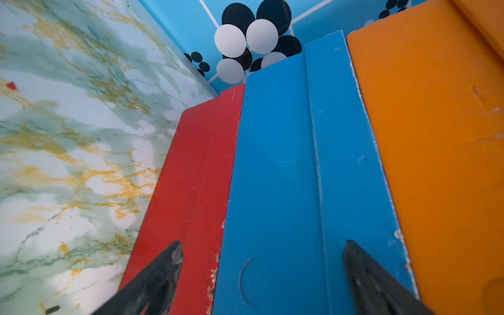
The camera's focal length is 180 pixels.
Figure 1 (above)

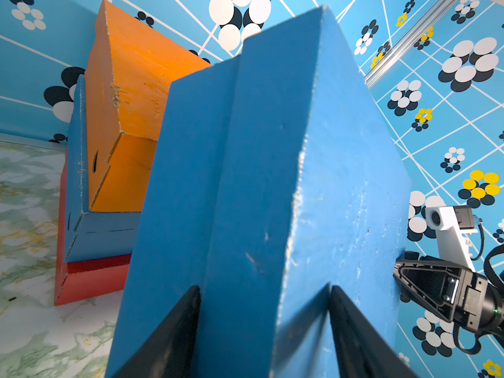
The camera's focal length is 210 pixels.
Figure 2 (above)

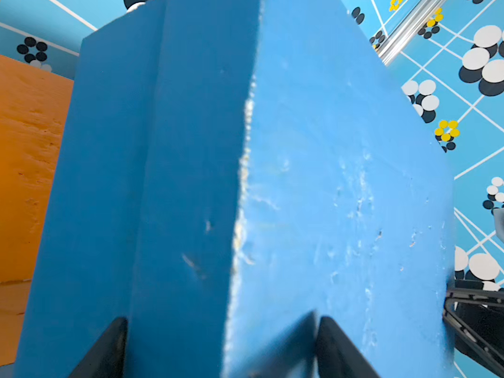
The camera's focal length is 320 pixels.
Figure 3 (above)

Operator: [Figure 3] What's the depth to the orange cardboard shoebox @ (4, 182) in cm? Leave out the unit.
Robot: 21.4
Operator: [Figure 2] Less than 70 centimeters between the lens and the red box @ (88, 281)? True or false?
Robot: true
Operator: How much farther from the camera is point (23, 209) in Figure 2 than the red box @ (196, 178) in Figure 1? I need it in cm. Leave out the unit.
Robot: 20.3
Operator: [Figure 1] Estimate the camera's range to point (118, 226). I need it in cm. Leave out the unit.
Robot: 19.3
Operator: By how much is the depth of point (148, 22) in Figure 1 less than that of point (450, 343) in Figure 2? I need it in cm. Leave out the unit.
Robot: 32.9
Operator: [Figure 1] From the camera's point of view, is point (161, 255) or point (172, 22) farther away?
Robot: point (172, 22)
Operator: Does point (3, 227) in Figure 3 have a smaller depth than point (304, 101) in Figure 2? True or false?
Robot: false
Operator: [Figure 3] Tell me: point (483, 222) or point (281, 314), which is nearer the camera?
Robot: point (281, 314)
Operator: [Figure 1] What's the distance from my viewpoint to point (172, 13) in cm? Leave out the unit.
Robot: 28.1
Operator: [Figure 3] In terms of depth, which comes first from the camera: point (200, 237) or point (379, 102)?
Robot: point (200, 237)
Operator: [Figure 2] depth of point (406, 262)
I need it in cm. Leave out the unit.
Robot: 27.6
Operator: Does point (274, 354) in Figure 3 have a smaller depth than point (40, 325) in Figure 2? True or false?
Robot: true
